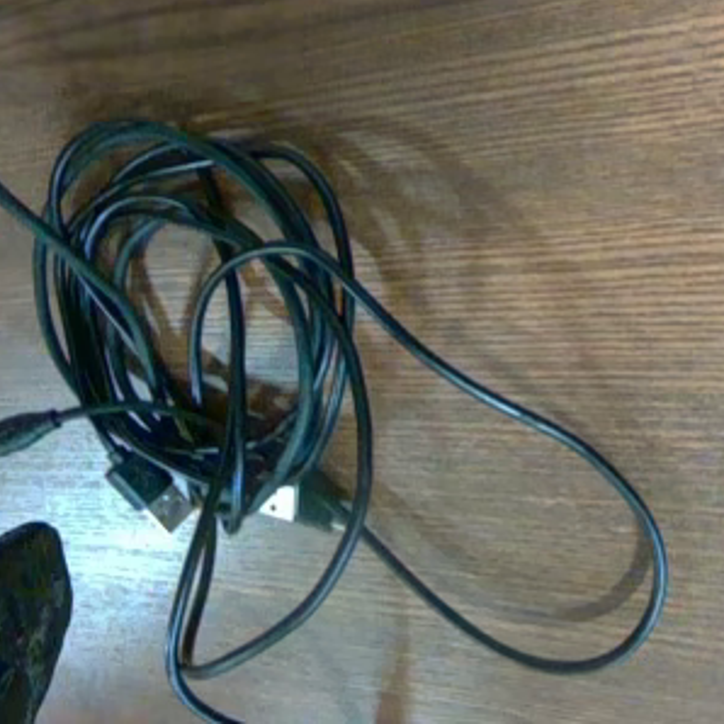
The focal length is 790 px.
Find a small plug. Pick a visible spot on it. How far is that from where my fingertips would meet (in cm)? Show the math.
Where the fingertips would meet: at (450, 575), depth: about 9.5 cm
Small plug: at (144, 482), depth: about 25.3 cm
Forward = object depth - fingertip depth = 25.3 - 9.5 = 15.8 cm
Right of the fingertips: about -9.9 cm
Down from the fingertips: about 2.9 cm
Straight-line distance = sqrt(forward^2 + right^2 + down^2) = sqrt(15.8^2 + (-9.9)^2 + 2.9^2) = 18.9 cm
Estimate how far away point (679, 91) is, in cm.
18.3
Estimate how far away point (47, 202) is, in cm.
25.1
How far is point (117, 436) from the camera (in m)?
0.252
